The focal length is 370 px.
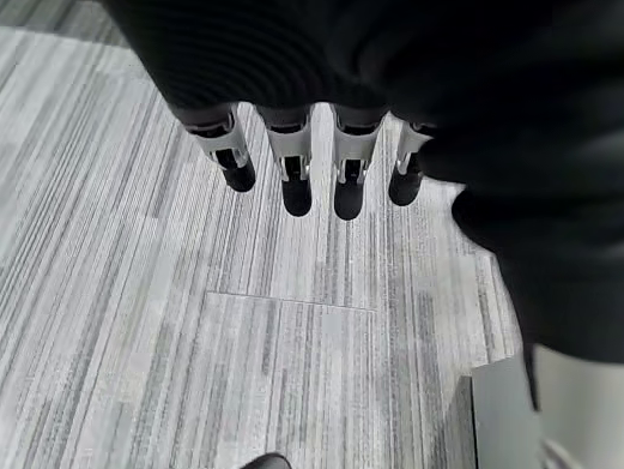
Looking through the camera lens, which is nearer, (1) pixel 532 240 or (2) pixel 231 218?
(1) pixel 532 240

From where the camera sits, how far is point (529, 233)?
66 mm

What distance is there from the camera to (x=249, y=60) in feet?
0.269

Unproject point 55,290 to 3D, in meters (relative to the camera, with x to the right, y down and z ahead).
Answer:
(-0.383, 0.086, 0.578)

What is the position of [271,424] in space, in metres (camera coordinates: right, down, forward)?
(-0.059, 0.278, 0.536)

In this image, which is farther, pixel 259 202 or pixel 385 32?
pixel 259 202

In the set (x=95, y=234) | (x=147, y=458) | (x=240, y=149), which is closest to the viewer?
(x=240, y=149)

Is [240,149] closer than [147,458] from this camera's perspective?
Yes

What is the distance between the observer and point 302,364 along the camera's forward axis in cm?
57.8

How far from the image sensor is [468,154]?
6.6 centimetres

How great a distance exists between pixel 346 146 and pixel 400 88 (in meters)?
0.072

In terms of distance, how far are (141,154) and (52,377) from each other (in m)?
0.399

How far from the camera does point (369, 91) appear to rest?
8.8 cm

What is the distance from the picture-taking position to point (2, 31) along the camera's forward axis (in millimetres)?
815

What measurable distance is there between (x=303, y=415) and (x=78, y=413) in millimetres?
303

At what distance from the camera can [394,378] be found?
582 mm

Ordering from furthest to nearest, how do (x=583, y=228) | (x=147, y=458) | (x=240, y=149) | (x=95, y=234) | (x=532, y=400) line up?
(x=95, y=234) > (x=147, y=458) > (x=240, y=149) > (x=532, y=400) > (x=583, y=228)

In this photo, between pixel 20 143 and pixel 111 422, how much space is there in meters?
0.521

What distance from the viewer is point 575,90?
52 millimetres

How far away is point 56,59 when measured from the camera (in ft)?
2.618

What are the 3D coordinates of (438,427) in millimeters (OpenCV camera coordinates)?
(199, 301, 557)

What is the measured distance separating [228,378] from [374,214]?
1.284 feet

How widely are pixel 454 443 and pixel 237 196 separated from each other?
0.552m
